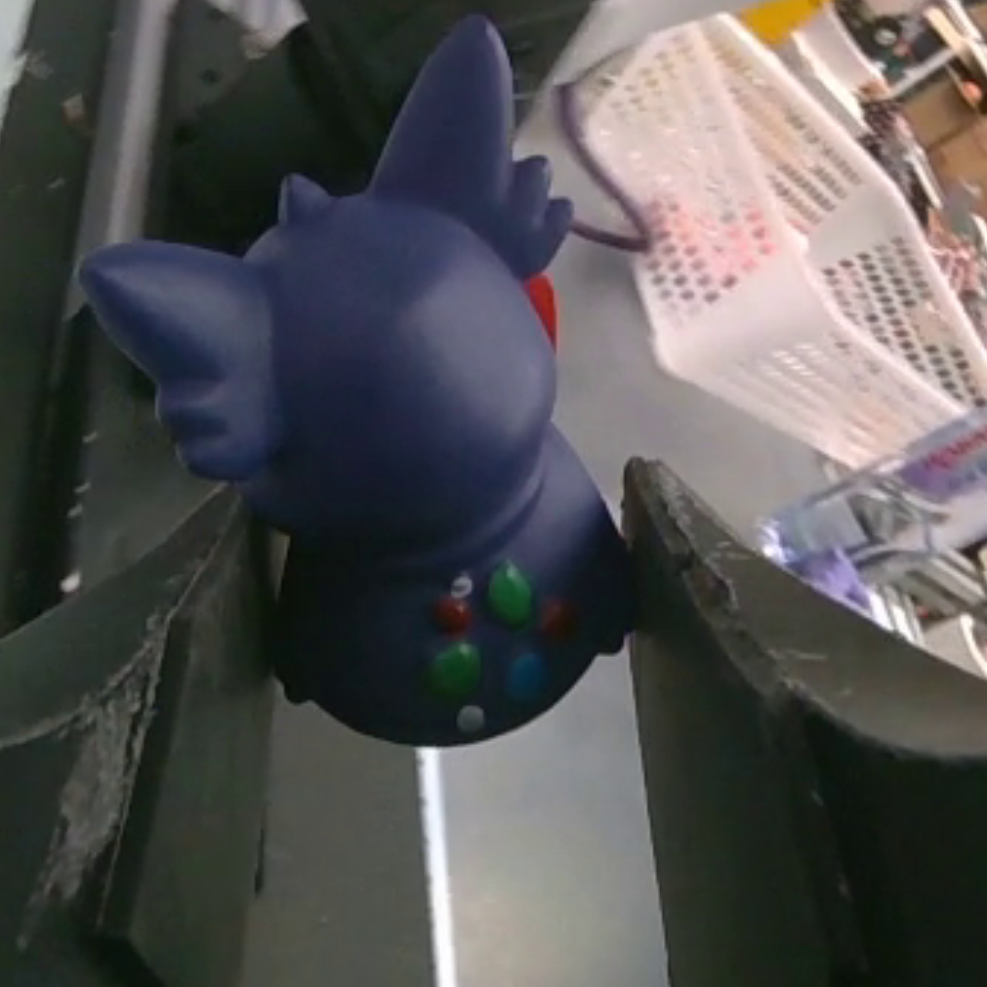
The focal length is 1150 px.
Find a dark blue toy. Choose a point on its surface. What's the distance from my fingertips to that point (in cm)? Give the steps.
Where the fingertips would meet: at (455, 482), depth ≈ 14.9 cm
Dark blue toy: at (358, 373), depth ≈ 11.0 cm
Ahead = object depth − fingertip depth = 11.0 − 14.9 = -3.9 cm
Right of the fingertips ≈ -0.9 cm
Down from the fingertips ≈ -1.5 cm
Straight-line distance = √(ahead² + right² + down²) = √((-3.9)² + (-0.9)² + (-1.5)²) = 4.3 cm
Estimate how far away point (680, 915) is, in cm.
10.7
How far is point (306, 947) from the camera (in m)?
0.28
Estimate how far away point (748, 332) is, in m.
0.58
